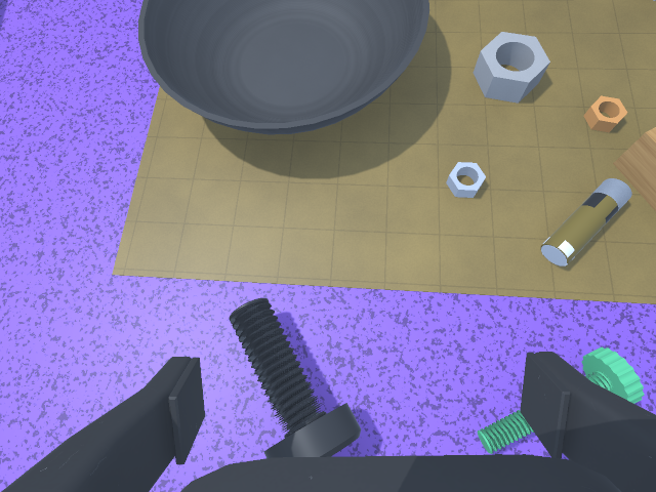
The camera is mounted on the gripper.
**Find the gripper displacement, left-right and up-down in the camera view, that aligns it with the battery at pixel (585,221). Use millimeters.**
right: 111; up: 33

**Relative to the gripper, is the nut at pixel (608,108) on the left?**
No.

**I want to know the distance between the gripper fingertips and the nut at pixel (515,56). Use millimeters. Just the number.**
213

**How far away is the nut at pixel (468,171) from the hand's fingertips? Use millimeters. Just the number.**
141

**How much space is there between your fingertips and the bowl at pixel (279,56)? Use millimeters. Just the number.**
208

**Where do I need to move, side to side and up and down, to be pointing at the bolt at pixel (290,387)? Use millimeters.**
left: 26; down: 26

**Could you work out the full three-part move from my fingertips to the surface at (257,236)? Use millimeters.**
left: 47; up: 21; forward: 105

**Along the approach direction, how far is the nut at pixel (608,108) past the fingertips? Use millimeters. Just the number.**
131

